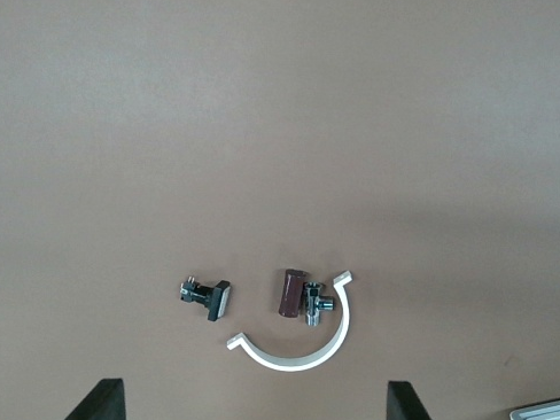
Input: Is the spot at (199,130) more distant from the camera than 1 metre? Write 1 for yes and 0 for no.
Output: 0
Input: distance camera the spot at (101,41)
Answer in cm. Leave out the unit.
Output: 57.5
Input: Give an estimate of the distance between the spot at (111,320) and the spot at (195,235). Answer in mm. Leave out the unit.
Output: 178
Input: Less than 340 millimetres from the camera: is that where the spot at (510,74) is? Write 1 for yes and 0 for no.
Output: 0
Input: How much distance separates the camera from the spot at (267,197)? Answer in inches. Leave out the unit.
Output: 23.5
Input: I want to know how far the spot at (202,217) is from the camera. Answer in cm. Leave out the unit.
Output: 60.5
